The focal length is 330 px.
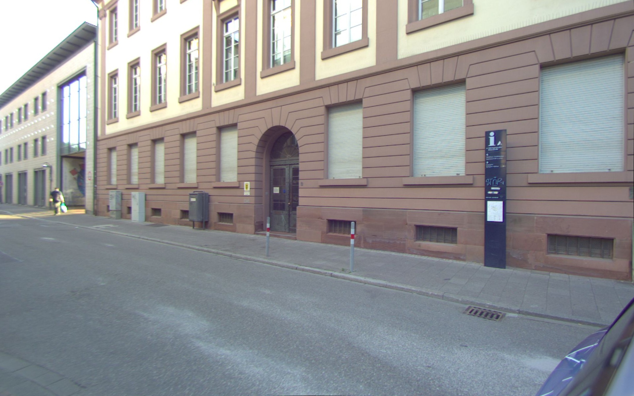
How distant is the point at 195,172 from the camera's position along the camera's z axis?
14508 mm

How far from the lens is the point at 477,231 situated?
7331 mm

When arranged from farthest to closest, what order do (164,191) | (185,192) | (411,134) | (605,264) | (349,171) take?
1. (164,191)
2. (185,192)
3. (349,171)
4. (411,134)
5. (605,264)

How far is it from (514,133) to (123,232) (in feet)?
44.0

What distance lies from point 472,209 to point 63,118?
30.6m

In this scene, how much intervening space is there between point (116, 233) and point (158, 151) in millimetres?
5094

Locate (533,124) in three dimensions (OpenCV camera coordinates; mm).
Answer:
(4533, -1382, 6740)

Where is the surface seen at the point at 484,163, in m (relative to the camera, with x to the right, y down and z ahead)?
(3.84, -0.66, 7.31)

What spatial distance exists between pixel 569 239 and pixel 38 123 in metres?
37.4

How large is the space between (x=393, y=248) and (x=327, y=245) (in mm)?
1901

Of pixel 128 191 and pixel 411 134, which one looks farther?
pixel 128 191

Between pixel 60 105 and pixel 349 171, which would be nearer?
pixel 349 171

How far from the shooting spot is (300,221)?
10463mm

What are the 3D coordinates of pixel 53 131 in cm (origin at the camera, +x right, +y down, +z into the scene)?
(-2087, -489, 2636)

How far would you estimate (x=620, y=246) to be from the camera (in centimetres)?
591

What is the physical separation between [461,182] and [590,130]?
249cm

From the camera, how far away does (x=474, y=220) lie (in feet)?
24.2

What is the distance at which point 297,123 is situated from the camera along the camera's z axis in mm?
10625

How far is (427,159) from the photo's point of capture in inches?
328

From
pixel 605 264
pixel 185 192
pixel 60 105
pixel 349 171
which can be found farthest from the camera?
pixel 60 105

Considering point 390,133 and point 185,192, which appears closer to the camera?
point 390,133

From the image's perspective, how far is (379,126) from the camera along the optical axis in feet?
29.0

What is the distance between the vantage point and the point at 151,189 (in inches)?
650
